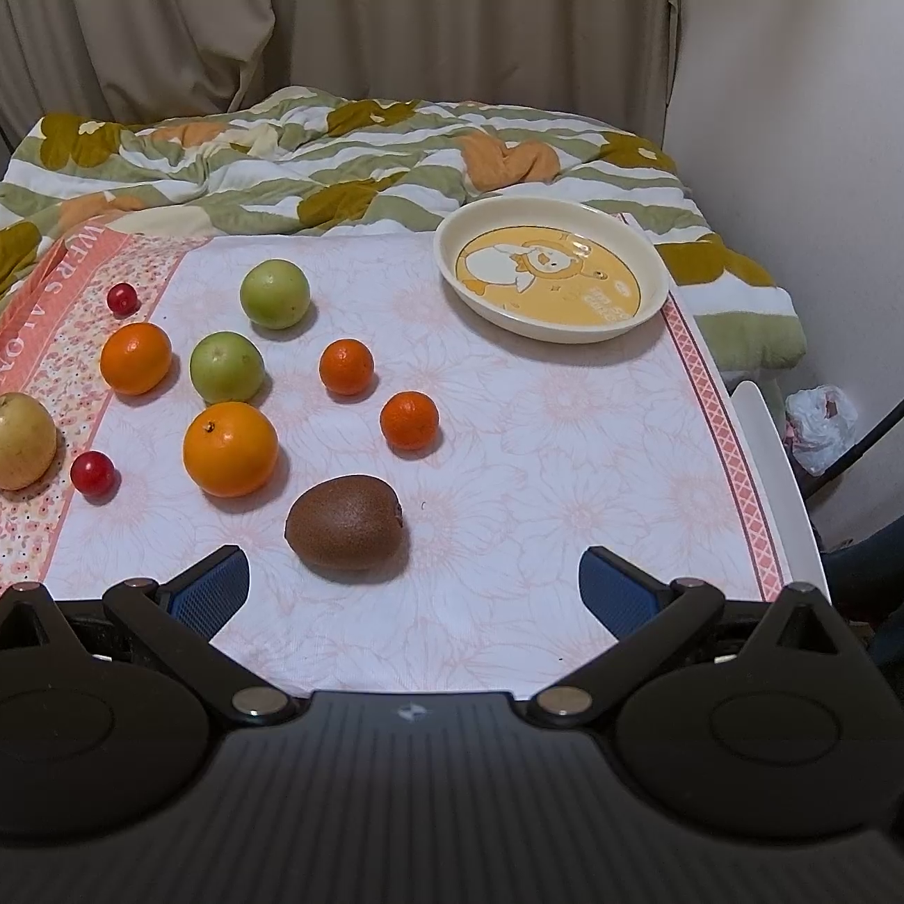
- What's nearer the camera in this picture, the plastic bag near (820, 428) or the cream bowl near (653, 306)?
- The cream bowl
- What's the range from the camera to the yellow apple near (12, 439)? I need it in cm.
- 28.1 cm
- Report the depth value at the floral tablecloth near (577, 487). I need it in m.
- 0.308 m
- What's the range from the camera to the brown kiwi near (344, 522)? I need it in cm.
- 25.8 cm
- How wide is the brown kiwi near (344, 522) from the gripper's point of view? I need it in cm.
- 6.2 cm
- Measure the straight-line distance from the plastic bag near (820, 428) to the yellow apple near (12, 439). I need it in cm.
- 100.6 cm
